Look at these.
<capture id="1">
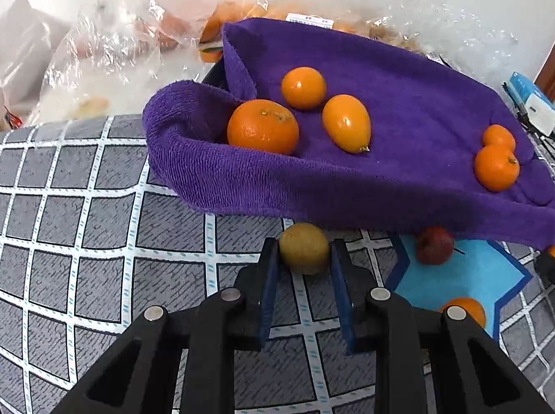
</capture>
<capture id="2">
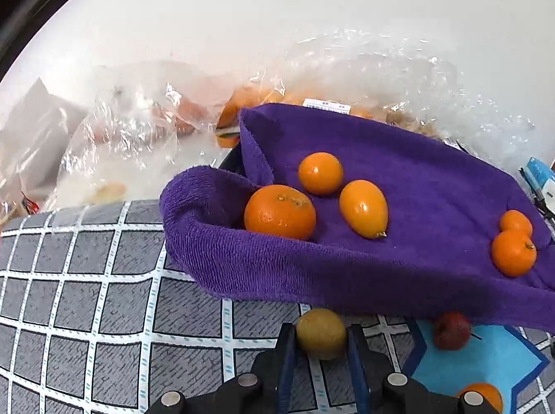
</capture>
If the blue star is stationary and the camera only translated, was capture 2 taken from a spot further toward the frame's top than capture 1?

Yes.

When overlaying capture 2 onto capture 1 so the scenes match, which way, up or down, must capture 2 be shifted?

Up.

